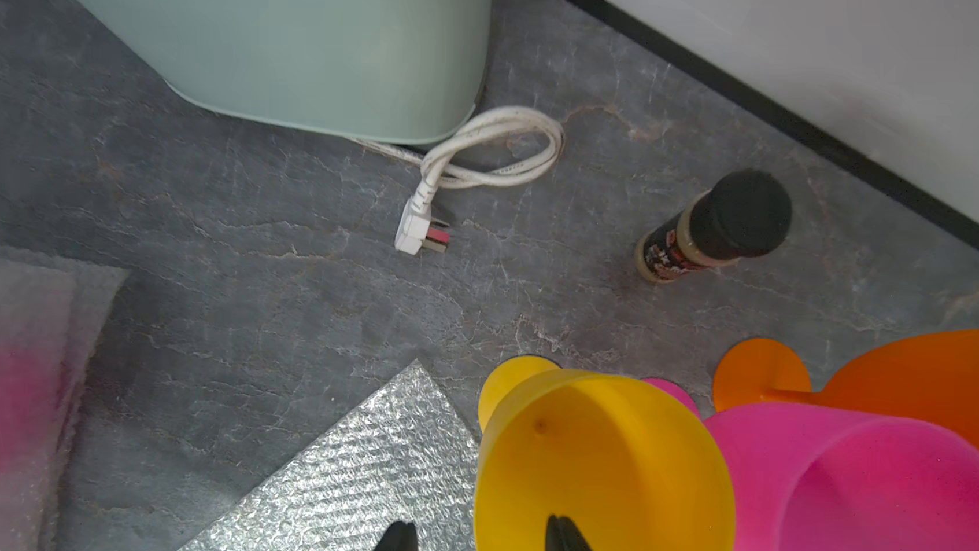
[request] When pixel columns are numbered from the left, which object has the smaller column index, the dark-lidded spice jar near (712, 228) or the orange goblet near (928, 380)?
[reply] The dark-lidded spice jar.
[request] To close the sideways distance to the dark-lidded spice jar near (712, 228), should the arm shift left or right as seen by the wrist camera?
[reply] Right.
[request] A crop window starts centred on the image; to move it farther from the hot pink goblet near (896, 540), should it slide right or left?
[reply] Left.
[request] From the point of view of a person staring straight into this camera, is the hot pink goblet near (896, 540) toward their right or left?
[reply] Left.
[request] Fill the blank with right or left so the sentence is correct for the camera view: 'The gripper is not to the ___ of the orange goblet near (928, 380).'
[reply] Right.
